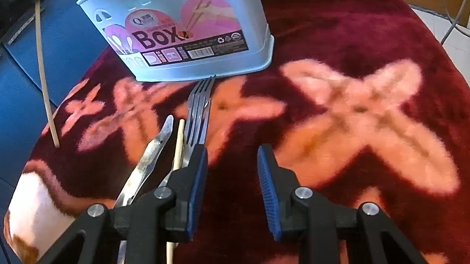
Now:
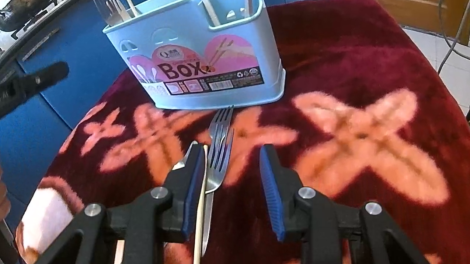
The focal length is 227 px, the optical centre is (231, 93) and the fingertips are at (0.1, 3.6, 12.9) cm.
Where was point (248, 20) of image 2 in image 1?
out of view
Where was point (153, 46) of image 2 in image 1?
[126, 12]
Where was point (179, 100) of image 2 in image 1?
[158, 72]
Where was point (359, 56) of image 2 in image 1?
[355, 23]
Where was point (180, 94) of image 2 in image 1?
[158, 65]
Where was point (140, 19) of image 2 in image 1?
out of view
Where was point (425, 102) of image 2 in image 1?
[430, 75]
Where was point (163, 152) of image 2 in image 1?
[139, 127]
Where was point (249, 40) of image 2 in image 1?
[228, 0]
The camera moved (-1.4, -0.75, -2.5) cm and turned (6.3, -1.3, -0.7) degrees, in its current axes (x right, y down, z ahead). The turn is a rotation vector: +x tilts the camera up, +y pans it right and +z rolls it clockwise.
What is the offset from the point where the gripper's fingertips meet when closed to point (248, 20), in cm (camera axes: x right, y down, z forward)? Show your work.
In image 1: out of view, so can't triangulate
Estimated depth ≈ 19.4 cm
Right of the camera ≈ 1.5 cm
Down from the camera ≈ -6.6 cm
From the fingertips = (right, down, depth) - fingertips = (1.5, -6.6, 19.4) - (0.1, 3.6, 12.9) = (1.4, -10.2, 6.5) cm
Between the fingers? no
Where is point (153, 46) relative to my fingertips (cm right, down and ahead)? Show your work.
In image 1: (126, 12)
Lens distortion: too large to triangulate
Estimated depth ≈ 23.3 cm
Right of the camera ≈ -8.4 cm
Down from the camera ≈ -5.2 cm
From the fingertips = (right, down, depth) - fingertips = (-8.4, -5.2, 23.3) - (0.1, 3.6, 12.9) = (-8.5, -8.8, 10.4) cm
Between the fingers? no
